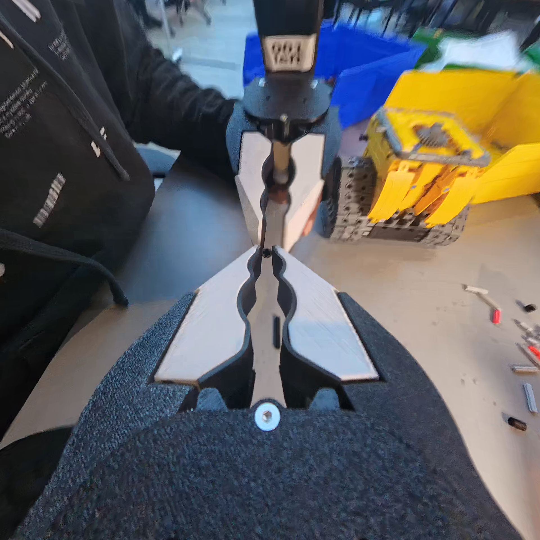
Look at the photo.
Please tell me the depth of the spot at <516, 348> as seen from the camera. Give it in inches. A rough figure will do. Return JSON. Answer: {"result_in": 9}
Out of the spot at <397, 364> and the spot at <515, 183>, which is closer in? Return JSON. Answer: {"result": "spot at <397, 364>"}
How much distance lies between the spot at <68, 68> and the spot at <233, 294>, point to point (inches)? A rough figure will do. Return JSON. Answer: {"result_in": 10}
Which is nearer in depth, the spot at <68, 68> or the spot at <233, 294>? Return JSON. Answer: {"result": "spot at <233, 294>"}
Can you tell how far the spot at <416, 151> is from the camera (inches)? A rough figure will do. Return JSON. Answer: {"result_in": 8}
